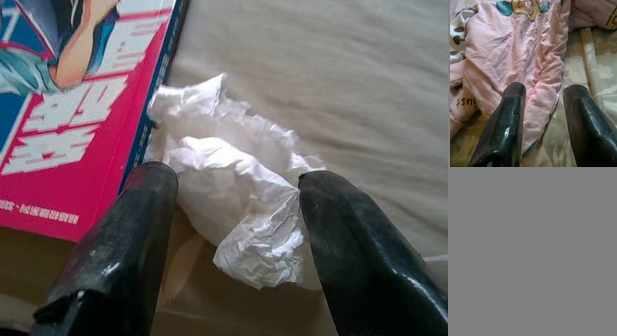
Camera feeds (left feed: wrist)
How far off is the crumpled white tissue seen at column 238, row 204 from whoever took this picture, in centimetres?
approximately 10 cm
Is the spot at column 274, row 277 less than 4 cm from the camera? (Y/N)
N
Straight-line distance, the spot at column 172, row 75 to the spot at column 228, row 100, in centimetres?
approximately 3 cm
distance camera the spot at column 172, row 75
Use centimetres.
approximately 13 cm
